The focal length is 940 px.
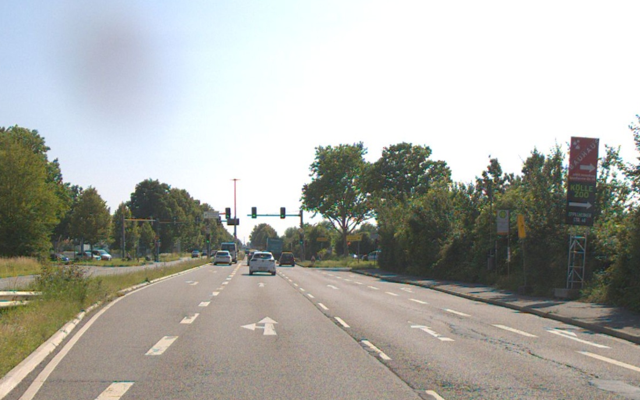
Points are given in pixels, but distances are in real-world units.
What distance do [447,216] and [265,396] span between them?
4936 cm

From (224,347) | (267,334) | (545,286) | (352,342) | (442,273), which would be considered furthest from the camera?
(442,273)

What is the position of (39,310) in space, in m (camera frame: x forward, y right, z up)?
(18.28, -5.54, -2.08)

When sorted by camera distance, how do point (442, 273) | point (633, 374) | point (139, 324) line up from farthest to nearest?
point (442, 273), point (139, 324), point (633, 374)

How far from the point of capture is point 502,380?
12.0m

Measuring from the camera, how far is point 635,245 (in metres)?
28.0

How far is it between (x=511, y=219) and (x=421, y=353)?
33452 mm

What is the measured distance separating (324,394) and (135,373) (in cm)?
286

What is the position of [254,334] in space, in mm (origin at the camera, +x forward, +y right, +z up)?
(17539, -1225, -2412)

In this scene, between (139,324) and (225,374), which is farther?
(139,324)

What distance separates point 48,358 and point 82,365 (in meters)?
0.78

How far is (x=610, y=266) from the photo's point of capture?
31.8 m

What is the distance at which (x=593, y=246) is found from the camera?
3410cm

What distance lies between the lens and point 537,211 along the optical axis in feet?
130

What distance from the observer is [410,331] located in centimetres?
1877

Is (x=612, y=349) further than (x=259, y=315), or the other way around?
(x=259, y=315)

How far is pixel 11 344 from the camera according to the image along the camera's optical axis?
43.6 feet

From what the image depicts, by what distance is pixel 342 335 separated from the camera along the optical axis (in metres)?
17.5

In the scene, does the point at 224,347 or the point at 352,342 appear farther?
the point at 352,342

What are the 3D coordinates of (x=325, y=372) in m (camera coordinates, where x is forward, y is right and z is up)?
(12.39, 0.07, -2.18)

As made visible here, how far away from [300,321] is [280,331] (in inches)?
100

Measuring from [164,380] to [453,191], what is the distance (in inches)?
2129

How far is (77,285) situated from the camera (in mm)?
25153
